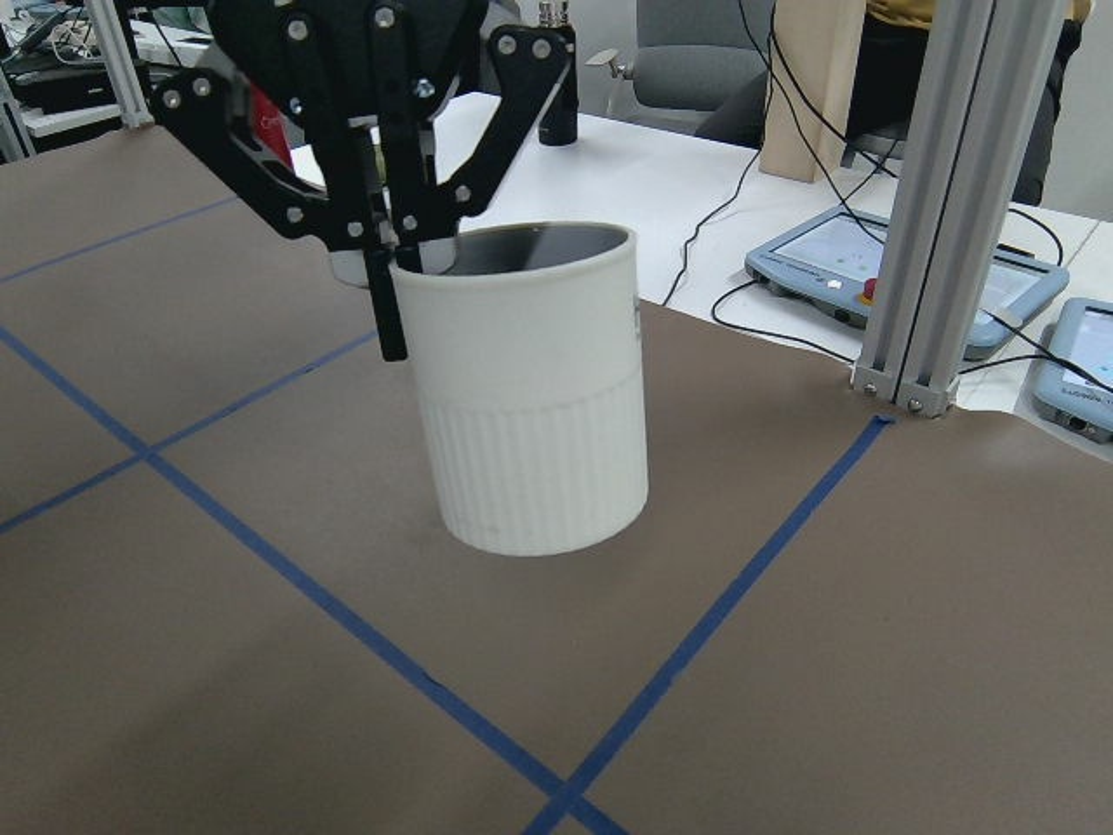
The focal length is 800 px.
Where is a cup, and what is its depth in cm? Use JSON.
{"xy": [524, 338], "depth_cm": 28.2}
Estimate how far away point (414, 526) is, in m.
0.510
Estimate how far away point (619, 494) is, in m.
0.328
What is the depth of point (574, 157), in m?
1.353
